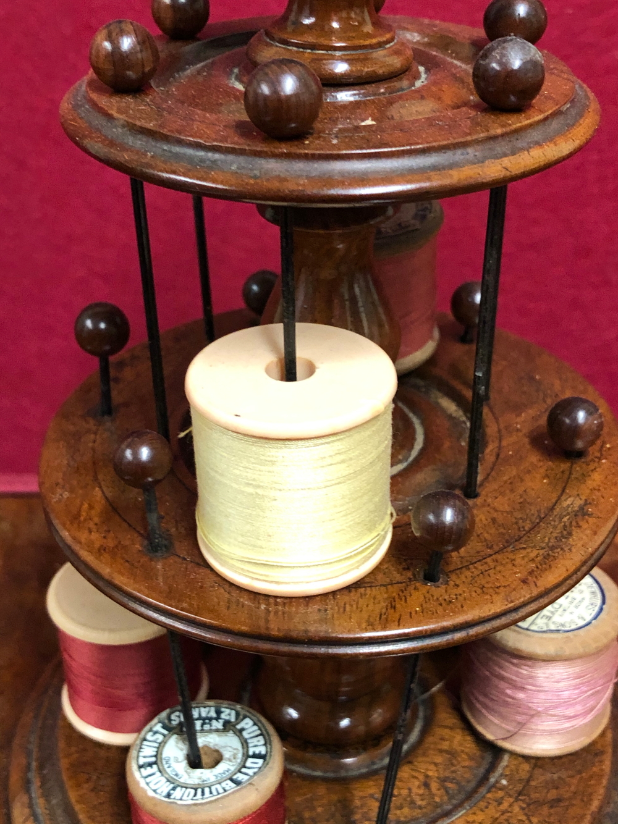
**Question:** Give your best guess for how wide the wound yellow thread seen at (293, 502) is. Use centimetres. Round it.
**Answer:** 3

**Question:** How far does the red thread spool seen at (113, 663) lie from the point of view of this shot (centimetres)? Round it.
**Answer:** 24

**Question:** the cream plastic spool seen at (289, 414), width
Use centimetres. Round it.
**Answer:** 3

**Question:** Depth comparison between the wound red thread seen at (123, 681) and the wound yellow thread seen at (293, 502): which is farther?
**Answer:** wound red thread

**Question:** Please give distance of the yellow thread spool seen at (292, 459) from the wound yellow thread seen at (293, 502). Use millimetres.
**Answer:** 8

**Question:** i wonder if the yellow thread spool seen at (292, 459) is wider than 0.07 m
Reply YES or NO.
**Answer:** NO

